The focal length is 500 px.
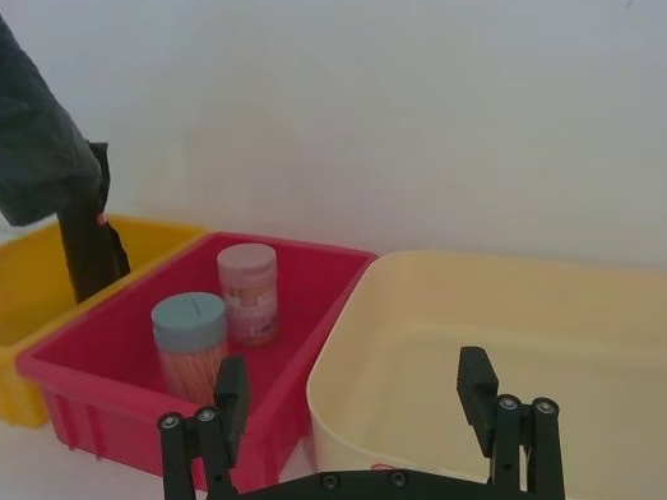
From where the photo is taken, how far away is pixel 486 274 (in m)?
0.428

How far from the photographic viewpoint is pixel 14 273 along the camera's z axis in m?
0.477

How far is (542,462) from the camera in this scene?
0.439 ft

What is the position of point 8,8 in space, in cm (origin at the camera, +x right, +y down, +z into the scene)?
(-36.4, -27.1, 56.4)

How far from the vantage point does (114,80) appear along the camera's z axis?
0.546 m

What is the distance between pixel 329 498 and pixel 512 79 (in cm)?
38.1

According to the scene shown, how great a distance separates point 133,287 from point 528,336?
0.330m

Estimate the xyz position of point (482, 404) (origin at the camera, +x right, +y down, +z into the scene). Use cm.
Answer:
(4.6, 4.8, 15.3)

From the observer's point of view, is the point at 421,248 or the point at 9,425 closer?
the point at 9,425

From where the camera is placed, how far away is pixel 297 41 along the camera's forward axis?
1.505 feet

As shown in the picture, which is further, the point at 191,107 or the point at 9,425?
the point at 191,107

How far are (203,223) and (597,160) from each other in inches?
15.81

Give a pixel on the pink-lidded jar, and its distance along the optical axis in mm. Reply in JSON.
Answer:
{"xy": [248, 288], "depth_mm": 405}

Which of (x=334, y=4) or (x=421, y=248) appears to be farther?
(x=421, y=248)

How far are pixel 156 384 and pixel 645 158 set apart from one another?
42.1cm

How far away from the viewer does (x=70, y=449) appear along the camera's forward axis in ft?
1.066

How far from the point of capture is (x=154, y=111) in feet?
1.783

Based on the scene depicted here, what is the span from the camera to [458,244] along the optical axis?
477mm
